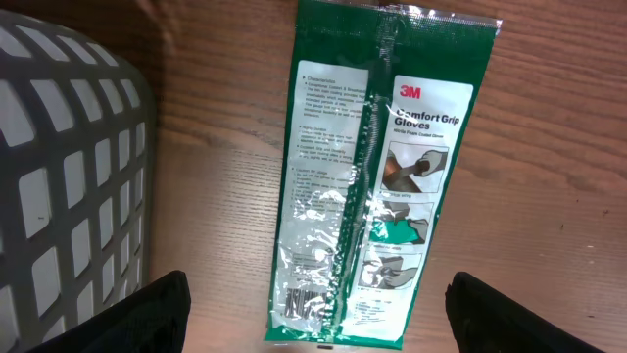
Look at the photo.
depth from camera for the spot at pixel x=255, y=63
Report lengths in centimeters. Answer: 23.2 centimeters
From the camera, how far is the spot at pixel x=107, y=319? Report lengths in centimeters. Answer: 6.6 centimeters
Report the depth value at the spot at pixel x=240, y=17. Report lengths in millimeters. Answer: 221 millimeters
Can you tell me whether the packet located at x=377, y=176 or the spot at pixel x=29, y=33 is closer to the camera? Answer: the spot at pixel x=29, y=33
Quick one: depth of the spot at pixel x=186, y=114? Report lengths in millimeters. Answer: 244 millimeters
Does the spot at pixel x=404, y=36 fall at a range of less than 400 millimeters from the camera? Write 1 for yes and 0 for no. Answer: 1
